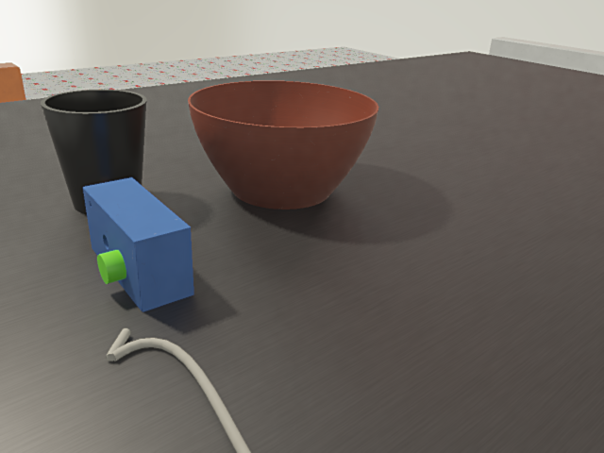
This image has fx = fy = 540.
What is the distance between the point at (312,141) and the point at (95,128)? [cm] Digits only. 15.6
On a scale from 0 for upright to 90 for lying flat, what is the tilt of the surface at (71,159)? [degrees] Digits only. 8
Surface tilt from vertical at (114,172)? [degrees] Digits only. 8
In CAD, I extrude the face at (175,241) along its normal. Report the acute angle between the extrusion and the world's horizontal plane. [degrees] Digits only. 0
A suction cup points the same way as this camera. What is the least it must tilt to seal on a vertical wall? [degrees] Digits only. 27
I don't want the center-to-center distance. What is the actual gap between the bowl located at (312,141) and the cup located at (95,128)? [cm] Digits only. 3.2
